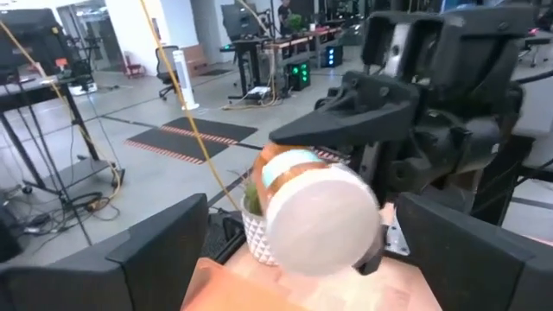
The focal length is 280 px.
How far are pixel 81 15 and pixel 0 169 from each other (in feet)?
13.56

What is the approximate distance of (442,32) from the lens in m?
0.14

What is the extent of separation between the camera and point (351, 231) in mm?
106

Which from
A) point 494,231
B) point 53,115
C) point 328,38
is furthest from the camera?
point 328,38

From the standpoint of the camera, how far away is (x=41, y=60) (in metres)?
2.19

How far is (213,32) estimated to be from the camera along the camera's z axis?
20.711ft

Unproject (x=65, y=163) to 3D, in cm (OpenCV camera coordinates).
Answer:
(-225.6, 5.9, 292.8)

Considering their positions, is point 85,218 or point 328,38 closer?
point 85,218

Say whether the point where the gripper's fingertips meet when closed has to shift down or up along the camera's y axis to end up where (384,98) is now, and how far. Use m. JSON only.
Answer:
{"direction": "up", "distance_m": 0.054}

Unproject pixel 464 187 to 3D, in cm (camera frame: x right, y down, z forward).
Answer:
(17.0, 2.6, 25.3)

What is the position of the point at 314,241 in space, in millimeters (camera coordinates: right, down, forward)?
(14, 31, 106)

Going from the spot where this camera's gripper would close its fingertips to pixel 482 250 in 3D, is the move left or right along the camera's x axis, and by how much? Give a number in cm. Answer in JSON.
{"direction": "right", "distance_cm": 4.0}

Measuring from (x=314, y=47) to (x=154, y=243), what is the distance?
5.88 meters

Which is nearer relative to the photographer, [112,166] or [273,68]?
[112,166]

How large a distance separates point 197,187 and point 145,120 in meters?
2.36

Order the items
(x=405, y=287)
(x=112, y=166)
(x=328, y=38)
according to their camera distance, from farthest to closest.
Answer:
(x=328, y=38), (x=112, y=166), (x=405, y=287)

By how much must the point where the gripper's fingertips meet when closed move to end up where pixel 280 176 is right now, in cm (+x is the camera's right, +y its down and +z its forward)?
(-0.9, -1.1, 0.6)

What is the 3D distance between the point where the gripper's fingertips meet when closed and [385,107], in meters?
0.09

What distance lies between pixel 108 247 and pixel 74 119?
10.735ft

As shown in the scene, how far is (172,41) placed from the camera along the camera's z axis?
609.0 cm

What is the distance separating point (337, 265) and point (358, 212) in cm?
2.3

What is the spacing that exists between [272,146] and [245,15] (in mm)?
4474

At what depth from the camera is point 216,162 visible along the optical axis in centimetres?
284.5

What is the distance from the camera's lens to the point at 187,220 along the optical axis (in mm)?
88

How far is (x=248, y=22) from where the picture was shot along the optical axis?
162.63 inches

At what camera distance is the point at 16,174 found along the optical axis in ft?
8.95

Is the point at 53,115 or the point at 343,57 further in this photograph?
the point at 343,57
